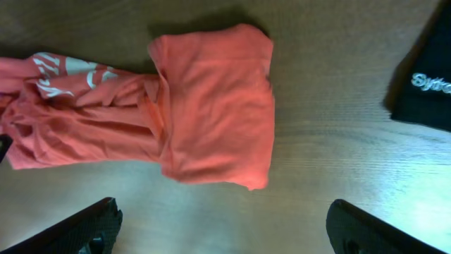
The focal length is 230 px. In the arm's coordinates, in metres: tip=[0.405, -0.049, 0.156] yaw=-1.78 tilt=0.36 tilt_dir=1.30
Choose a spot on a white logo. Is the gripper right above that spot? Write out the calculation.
White logo: at (435, 85)
Where the gripper would land: (280, 101)
Offset right in the image ≈ 0.119 m
Offset up in the image ≈ 0.029 m
Image right, in the arm's axes = (cos(yaw), sin(yaw)) = (cos(-1.78), sin(-1.78)) = (-0.208, -0.978)
Image up, in the arm's axes = (-sin(yaw), cos(yaw)) = (0.978, -0.208)
Move = offset right × image right + offset up × image up = 0.119 × (-0.208, -0.978) + 0.029 × (0.978, -0.208) = (0.004, -0.122) m
New position = tip + move = (0.405, -0.049) + (0.004, -0.122) = (0.409, -0.171) m
Length of the move = √(0.004² + (-0.122)²) = 0.122 m
Lined up (within 0.02 m)? 0.122 ≥ 0.02, so no
